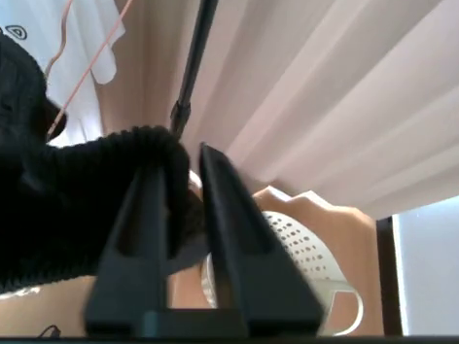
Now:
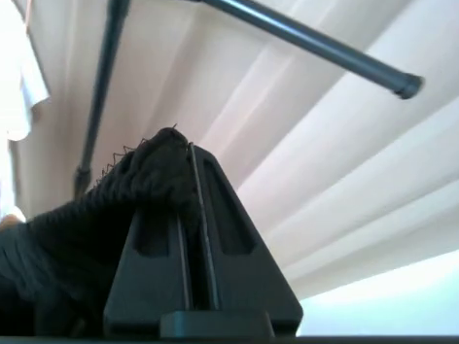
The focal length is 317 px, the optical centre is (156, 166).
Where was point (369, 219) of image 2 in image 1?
out of view
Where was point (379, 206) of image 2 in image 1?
out of view
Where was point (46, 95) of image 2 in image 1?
[122, 31]
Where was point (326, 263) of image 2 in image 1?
[435, 174]
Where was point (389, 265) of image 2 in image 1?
out of view
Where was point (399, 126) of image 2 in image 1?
out of view
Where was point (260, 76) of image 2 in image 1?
out of view
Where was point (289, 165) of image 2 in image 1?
[403, 68]
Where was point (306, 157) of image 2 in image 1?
[428, 55]
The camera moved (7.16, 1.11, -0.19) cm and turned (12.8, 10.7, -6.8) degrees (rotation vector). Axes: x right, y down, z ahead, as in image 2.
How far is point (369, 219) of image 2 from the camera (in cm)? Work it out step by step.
In image 1: out of view, so can't triangulate
Estimated depth ≈ 83.1 cm
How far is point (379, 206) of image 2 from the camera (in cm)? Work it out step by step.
In image 1: out of view, so can't triangulate
Estimated depth ≈ 78.1 cm
